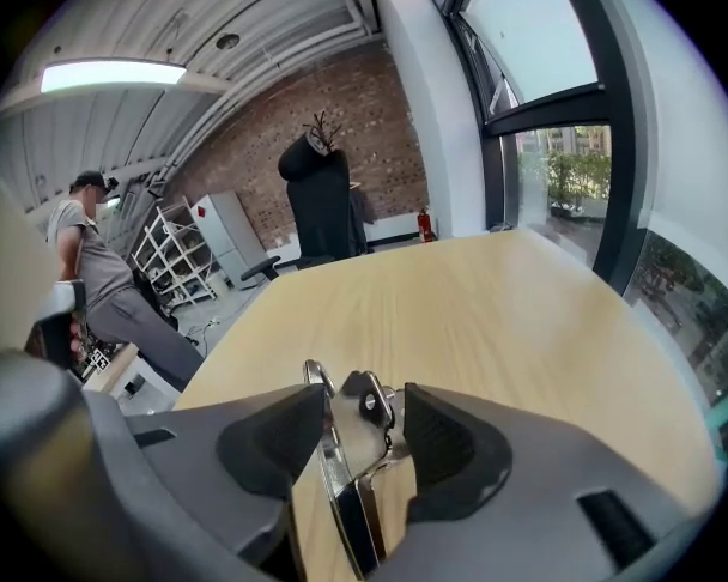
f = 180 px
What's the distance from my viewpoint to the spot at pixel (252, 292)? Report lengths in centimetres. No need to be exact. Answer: 246 centimetres or so.
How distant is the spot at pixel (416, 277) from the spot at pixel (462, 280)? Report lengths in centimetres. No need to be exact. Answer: Close to 7 centimetres.
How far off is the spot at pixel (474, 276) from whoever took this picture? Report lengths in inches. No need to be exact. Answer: 9 inches, roughly.
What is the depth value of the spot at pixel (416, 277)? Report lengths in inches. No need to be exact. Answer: 10 inches or so.
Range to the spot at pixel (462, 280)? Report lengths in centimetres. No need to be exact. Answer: Roughly 23 centimetres from the viewpoint.
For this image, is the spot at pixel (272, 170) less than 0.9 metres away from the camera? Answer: No.
